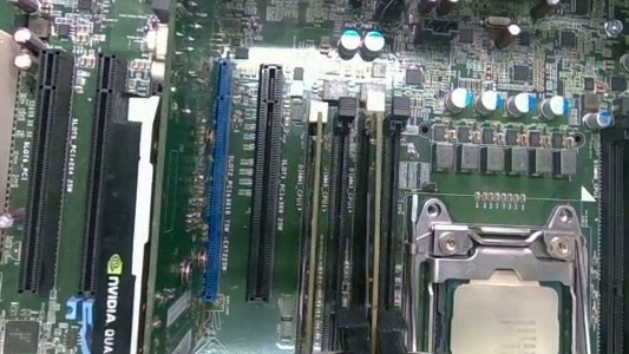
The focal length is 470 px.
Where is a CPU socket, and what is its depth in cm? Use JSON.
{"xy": [510, 314], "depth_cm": 18.2}
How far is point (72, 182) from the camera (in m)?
0.177
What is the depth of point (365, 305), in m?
0.179
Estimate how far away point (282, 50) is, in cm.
18.9
